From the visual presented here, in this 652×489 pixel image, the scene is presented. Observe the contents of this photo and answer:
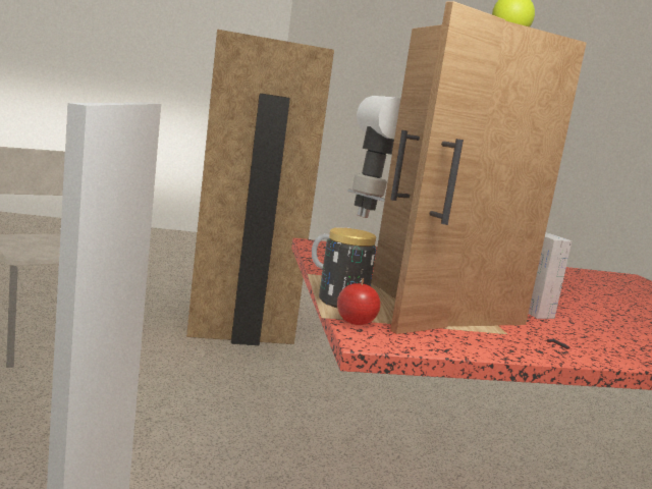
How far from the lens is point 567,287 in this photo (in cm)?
141.7

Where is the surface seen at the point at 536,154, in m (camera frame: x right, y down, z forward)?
(0.346, -0.148, 0.989)

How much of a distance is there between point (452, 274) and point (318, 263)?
0.308 meters

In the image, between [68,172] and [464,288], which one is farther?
[464,288]

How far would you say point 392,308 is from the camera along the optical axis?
1.064 m

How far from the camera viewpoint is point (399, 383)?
9.491 feet

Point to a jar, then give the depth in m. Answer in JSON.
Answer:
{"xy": [346, 262], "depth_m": 0.998}

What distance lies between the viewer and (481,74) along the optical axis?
89.2 cm

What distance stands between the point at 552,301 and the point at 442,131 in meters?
0.448

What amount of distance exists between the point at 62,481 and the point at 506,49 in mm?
870

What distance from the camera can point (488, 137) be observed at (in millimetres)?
944

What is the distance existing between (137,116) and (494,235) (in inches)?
25.72

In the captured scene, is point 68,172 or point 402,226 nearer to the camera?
point 68,172

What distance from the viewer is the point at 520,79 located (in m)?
0.941

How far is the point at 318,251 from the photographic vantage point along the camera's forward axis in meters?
1.431

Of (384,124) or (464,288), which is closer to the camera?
(464,288)

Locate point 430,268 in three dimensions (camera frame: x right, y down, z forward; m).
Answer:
(0.161, 0.037, 0.932)

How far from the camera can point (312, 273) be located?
1.222 meters
